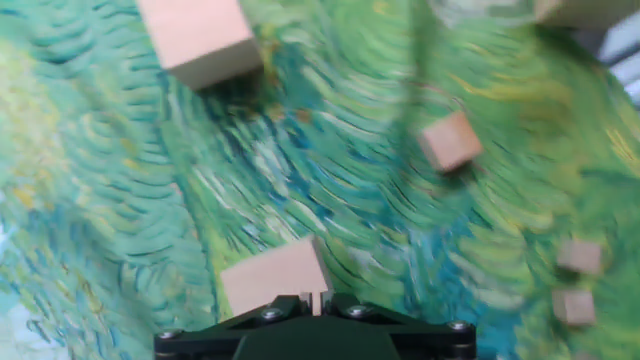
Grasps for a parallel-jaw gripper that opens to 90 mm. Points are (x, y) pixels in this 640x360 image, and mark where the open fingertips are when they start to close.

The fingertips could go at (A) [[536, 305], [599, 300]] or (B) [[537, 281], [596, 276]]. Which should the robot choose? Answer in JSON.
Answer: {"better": "A", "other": "blocked"}

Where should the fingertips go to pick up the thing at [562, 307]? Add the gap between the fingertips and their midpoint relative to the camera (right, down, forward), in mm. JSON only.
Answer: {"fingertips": [[538, 303], [597, 302]], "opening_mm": 43, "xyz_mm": [179, 93, 330]}

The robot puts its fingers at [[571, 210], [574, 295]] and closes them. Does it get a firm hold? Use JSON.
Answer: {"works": false, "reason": "blocked"}

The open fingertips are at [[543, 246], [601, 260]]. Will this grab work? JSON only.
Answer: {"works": true}

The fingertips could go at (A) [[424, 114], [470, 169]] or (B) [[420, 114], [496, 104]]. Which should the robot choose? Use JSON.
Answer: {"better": "A", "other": "slips"}

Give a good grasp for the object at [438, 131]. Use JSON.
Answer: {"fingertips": [[412, 161], [476, 127]]}

